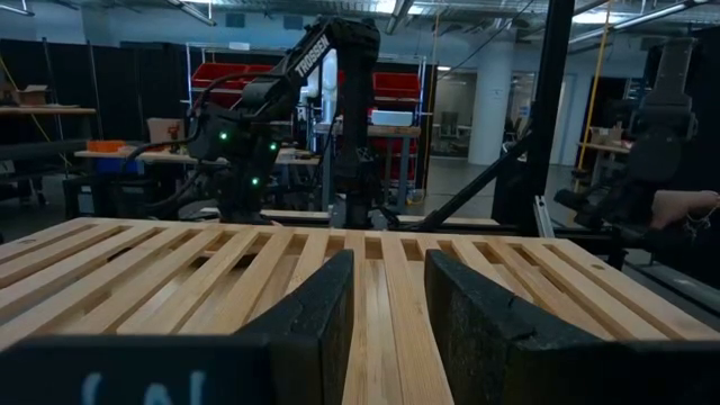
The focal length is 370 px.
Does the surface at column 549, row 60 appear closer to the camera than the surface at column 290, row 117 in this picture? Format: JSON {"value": false}
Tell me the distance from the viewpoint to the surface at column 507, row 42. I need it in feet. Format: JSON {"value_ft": 16.4}
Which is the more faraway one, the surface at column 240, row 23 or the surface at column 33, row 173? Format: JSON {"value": "surface at column 240, row 23"}
